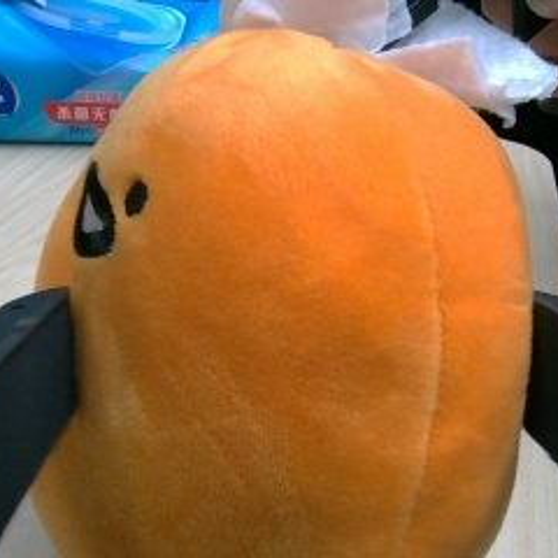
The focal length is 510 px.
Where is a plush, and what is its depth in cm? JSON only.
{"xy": [287, 252], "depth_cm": 6.8}
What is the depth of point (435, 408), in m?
0.07
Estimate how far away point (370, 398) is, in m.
0.07
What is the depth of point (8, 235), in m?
0.24
